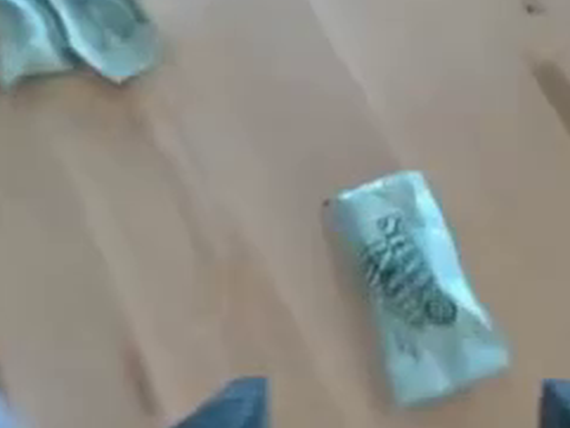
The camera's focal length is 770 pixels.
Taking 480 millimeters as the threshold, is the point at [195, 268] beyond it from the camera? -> No.
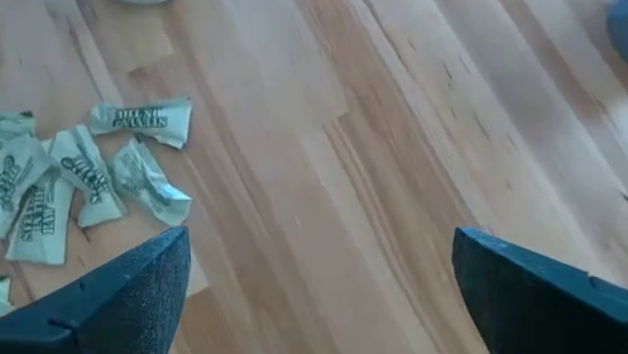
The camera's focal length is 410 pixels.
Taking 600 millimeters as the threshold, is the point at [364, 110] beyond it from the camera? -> No.
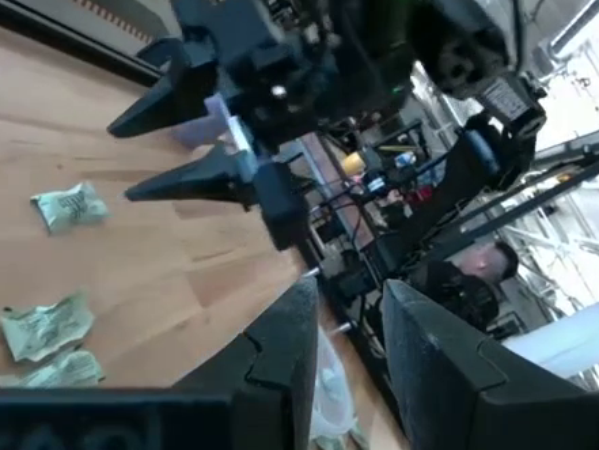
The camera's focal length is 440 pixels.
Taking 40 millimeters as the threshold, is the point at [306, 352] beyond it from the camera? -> Yes.
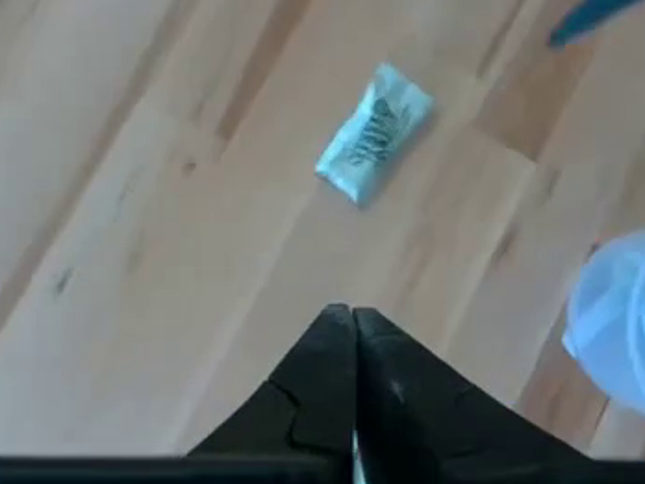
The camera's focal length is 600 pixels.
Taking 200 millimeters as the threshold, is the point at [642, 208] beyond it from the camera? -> Yes.
